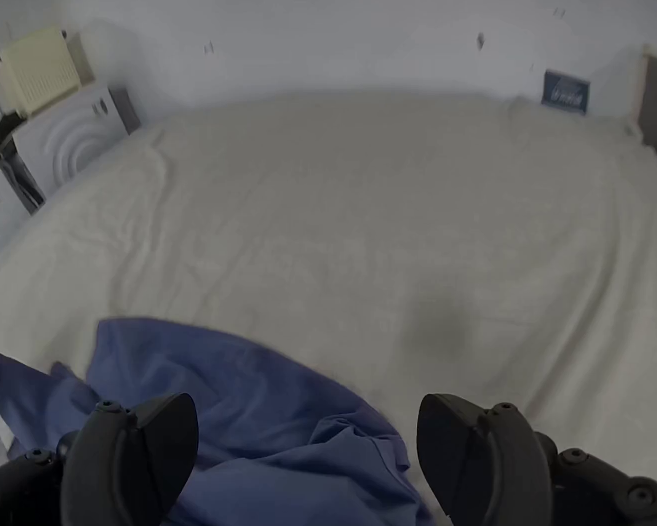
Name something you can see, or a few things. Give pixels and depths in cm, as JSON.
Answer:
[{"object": "shirt", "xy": [267, 454], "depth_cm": 16.8}]

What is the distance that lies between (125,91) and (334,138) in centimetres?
147.6

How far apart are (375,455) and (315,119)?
627 millimetres

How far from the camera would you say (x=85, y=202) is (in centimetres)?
53.8

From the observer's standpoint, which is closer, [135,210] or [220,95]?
[135,210]

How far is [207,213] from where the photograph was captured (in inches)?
15.02

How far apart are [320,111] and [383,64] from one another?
1.241 ft

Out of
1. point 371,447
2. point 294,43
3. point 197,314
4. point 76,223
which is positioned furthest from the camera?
point 294,43

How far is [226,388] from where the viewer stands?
0.682 feet

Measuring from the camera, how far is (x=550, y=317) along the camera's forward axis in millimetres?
199

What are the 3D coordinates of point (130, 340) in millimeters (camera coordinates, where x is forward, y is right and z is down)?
(244, -208, 82)

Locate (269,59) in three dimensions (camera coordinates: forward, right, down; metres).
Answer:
(0.870, -0.205, -0.762)

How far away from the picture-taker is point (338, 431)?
16.8 centimetres

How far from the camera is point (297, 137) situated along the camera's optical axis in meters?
0.53

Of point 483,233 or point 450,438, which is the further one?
point 483,233

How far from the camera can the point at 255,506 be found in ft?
0.43

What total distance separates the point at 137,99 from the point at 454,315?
5.772 ft

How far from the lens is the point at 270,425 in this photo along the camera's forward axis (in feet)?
0.60
